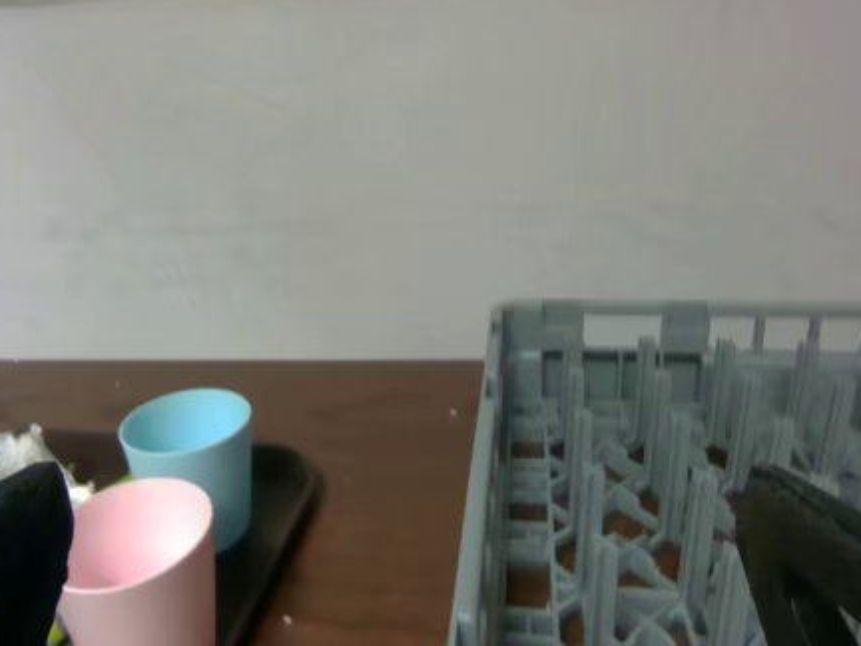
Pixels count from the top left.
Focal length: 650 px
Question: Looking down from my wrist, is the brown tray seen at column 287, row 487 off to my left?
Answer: yes

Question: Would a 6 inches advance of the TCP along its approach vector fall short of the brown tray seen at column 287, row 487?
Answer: yes

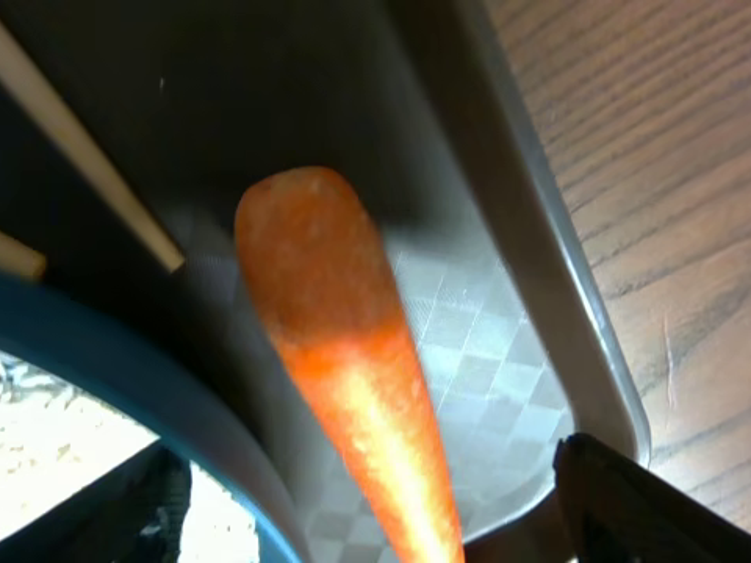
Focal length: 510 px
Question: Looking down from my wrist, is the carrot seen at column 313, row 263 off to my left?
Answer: yes

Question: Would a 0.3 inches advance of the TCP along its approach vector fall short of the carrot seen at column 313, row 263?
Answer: yes

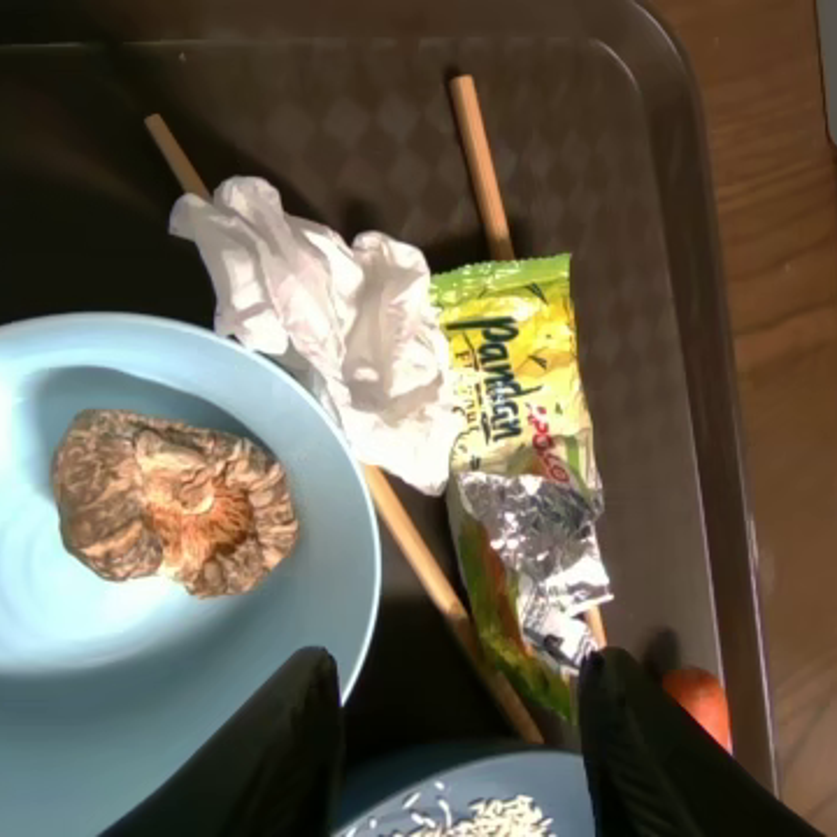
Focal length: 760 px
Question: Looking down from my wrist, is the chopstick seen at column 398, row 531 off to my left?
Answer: yes

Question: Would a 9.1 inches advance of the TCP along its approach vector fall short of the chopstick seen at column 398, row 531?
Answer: no

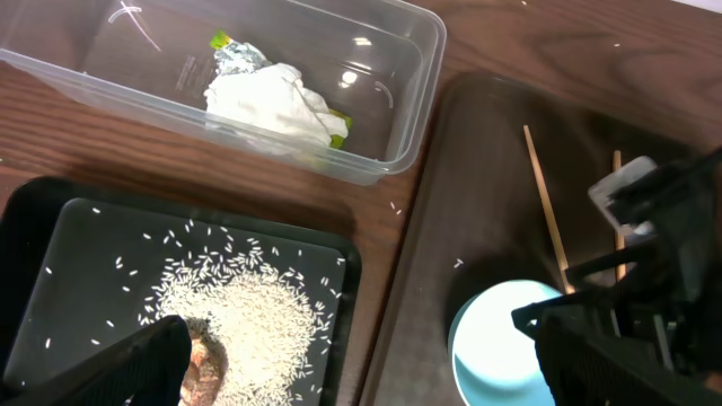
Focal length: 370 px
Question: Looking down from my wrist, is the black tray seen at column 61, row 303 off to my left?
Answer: yes

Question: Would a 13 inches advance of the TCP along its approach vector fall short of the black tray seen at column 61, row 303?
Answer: no

